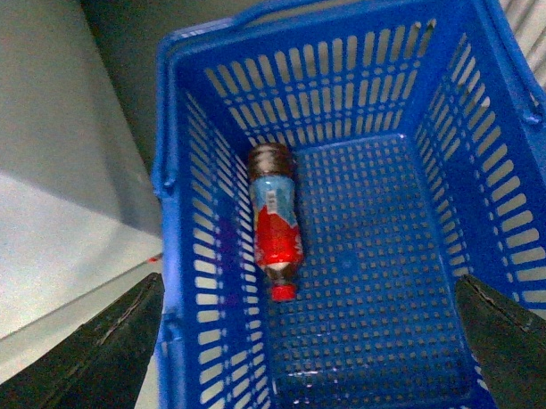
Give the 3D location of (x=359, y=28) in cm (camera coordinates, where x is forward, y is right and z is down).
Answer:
(36.7, 9.0, -18.3)

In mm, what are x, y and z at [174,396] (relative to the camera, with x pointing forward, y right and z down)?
(268, -75, 146)

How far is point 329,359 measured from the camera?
18.38 inches

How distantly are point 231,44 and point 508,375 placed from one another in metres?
0.368

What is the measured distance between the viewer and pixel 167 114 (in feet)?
1.155

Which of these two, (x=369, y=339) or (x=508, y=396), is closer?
(x=508, y=396)

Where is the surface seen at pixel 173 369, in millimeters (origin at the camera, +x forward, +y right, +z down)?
(274, -77, 128)

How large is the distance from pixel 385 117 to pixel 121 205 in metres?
0.384

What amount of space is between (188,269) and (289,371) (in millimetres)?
252

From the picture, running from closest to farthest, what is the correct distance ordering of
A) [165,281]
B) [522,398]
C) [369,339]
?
1. [522,398]
2. [165,281]
3. [369,339]

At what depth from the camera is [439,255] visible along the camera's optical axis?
1.584ft

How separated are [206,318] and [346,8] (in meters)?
0.335

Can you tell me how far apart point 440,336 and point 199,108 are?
415mm

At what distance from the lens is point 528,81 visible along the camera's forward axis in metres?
0.290

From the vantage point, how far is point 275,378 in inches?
18.58

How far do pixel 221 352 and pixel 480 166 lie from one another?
322 millimetres

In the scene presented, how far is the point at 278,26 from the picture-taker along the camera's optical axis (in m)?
0.362

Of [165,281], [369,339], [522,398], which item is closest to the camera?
[522,398]

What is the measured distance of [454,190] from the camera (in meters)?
0.429

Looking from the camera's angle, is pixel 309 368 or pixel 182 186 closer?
pixel 182 186

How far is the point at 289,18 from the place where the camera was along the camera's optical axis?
1.193ft

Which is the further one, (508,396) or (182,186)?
(182,186)

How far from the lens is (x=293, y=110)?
51.6cm
